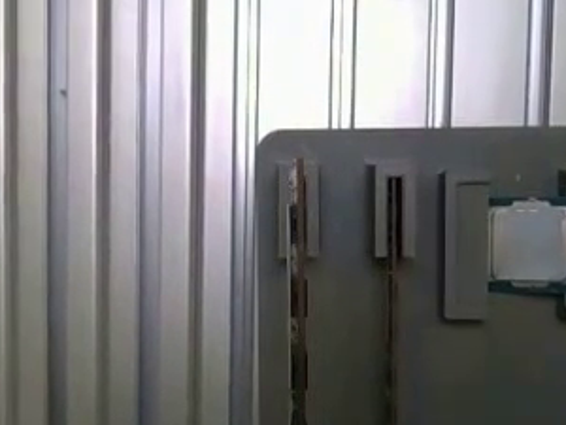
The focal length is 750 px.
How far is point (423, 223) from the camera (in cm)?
29.5
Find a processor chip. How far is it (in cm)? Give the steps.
Location: (529, 244)
Opposite edges: (534, 199), (534, 291)
Size in the image = 291 − 199 = 92 px
Real size ≈ 3.6 cm
Depth = focal length × real size ÷ size in the image = 750 × 3.6 ÷ 92 = 29.3 cm
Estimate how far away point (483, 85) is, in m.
0.297
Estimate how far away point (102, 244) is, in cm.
31.1
